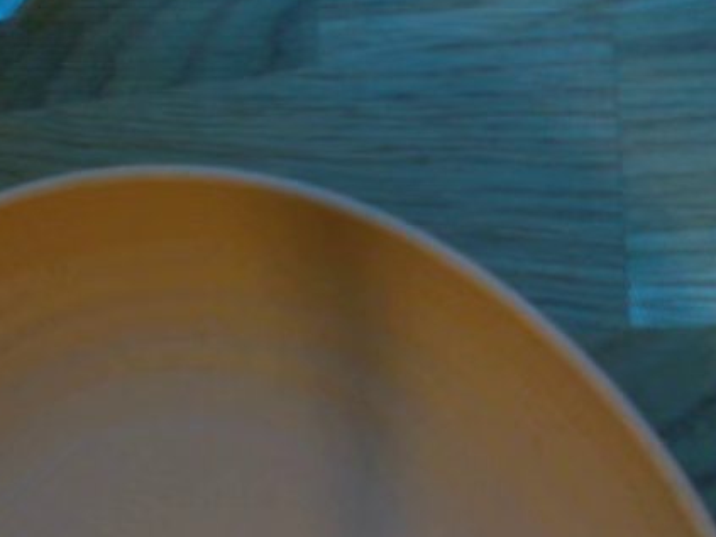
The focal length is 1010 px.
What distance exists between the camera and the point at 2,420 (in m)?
0.18

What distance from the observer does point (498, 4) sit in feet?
0.56

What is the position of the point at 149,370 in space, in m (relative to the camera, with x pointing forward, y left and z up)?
(0.178, 0.037, -0.018)

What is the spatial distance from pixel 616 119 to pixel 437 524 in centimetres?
6.9

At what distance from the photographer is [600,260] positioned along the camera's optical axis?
16.0 cm

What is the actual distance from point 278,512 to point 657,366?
0.07 metres

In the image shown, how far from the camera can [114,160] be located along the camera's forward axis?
190 mm

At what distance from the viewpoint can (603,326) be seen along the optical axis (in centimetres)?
15.8

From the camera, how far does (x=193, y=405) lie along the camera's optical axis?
175 millimetres

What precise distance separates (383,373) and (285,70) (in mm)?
58

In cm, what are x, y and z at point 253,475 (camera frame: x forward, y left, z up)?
(16.9, 1.8, -3.5)

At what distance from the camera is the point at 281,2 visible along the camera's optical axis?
0.18 metres

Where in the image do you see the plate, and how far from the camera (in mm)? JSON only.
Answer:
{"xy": [181, 475], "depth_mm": 174}

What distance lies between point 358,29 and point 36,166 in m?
0.07

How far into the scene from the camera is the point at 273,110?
181 millimetres
